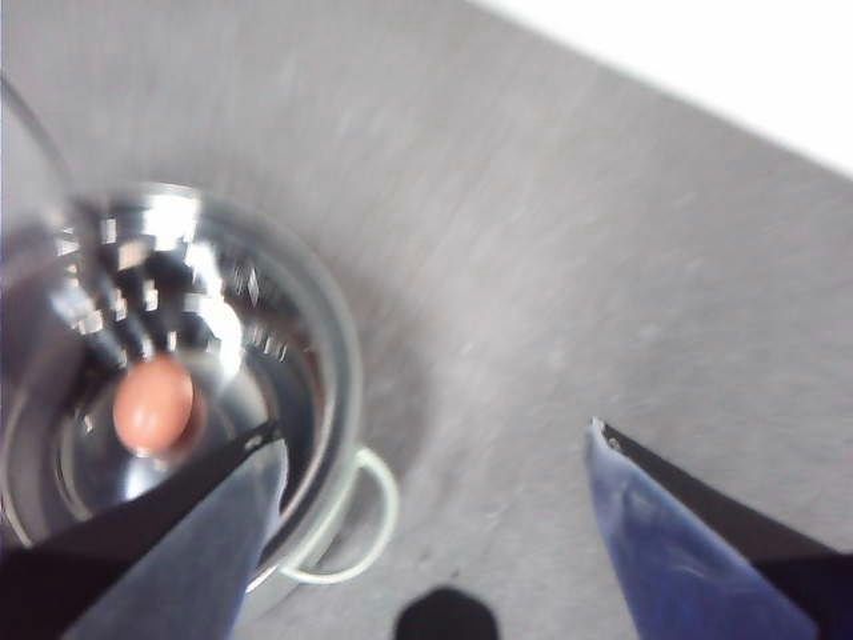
Question: Which half of a mirrored copy of this photo contains the egg near (153, 404), left or right?
Answer: right

Question: Which side edge of the image, left or right, would the egg near (153, 404) reach if pushed sideways along the longest route out?
Answer: right

